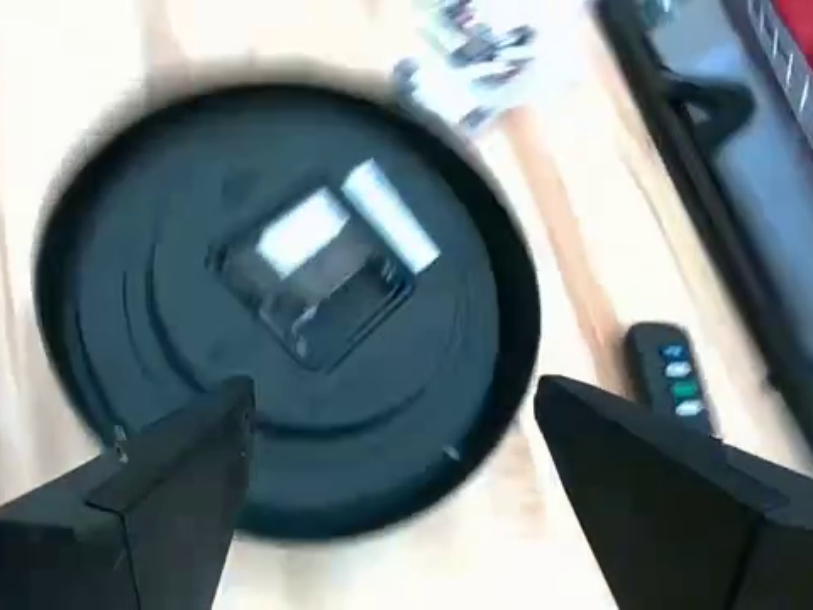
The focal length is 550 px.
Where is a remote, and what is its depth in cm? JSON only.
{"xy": [664, 371], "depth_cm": 29.4}
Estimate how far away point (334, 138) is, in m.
0.251
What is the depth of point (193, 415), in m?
0.084
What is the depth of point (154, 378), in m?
0.199
